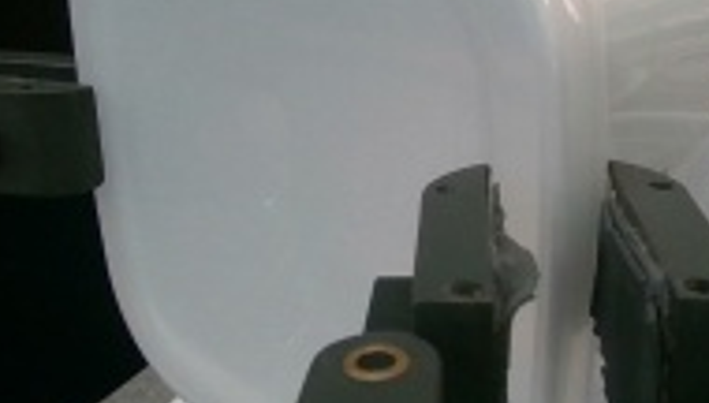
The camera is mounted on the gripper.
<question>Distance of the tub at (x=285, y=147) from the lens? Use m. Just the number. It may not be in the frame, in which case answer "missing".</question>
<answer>0.164</answer>
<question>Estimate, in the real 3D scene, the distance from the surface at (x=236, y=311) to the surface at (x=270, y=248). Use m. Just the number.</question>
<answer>0.021</answer>
